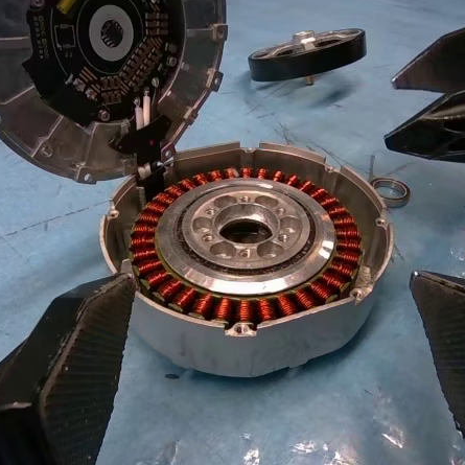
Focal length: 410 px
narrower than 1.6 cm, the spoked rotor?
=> no
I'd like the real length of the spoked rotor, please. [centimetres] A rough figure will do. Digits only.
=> 8
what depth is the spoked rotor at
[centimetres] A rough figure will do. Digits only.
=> 26
